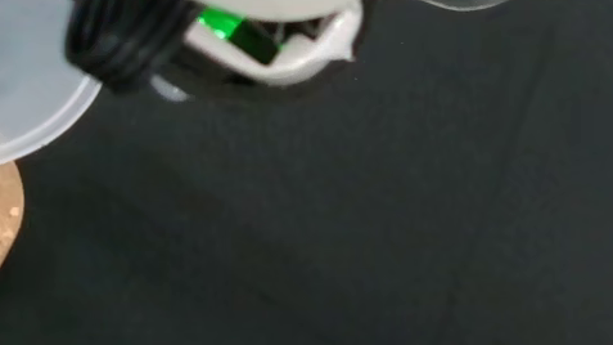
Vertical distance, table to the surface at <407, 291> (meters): 0.000
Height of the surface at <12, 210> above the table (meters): 0.018
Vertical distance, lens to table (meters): 0.332
